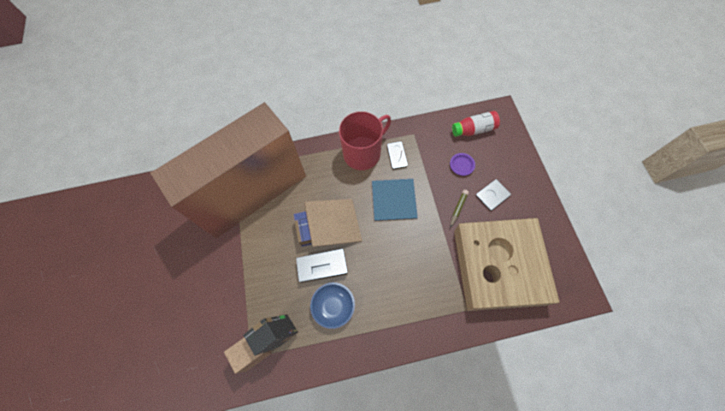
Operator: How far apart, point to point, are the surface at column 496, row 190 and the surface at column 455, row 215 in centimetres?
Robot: 11.4 cm
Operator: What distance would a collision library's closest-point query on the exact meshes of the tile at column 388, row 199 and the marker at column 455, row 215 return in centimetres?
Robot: 7.1 cm
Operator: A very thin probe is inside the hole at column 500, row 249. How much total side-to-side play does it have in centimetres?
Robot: 5.0 cm
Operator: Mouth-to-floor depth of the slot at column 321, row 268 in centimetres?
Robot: 1.9 cm
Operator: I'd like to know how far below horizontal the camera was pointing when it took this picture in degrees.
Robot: 68°
